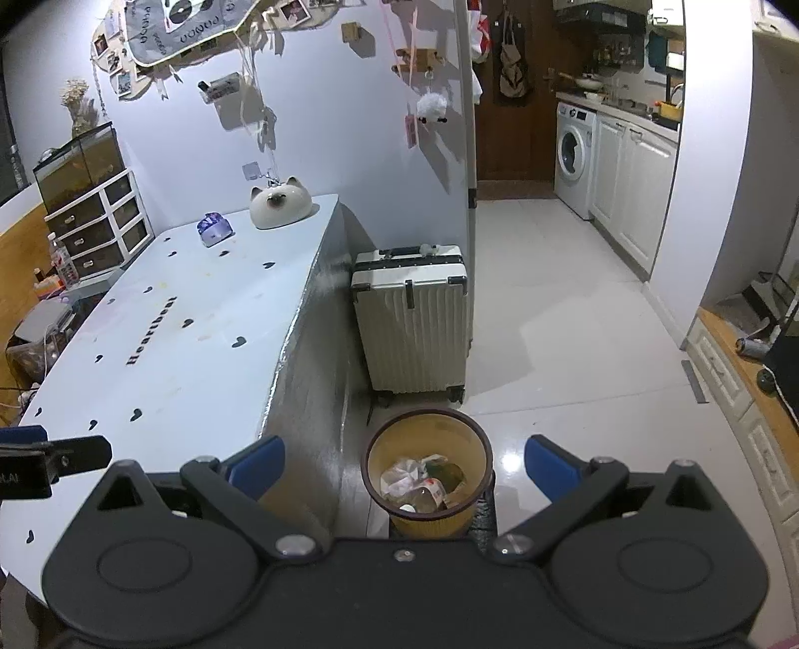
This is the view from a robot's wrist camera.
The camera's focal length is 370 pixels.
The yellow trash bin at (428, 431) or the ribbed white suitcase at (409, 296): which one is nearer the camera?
The yellow trash bin, by the look of it.
